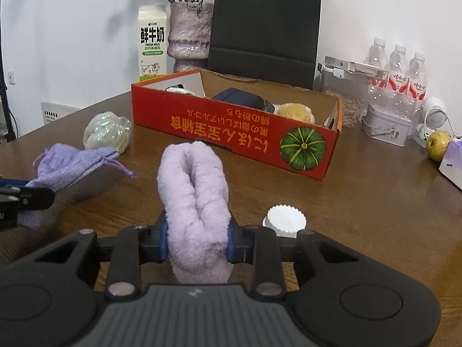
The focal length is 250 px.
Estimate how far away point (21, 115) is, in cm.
128.2
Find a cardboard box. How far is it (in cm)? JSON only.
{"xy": [292, 145], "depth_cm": 29.6}
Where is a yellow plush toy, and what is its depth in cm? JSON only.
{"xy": [297, 111], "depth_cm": 34.7}
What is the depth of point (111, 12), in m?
0.747
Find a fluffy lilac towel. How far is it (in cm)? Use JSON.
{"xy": [192, 186], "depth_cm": 13.6}
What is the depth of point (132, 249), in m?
0.078
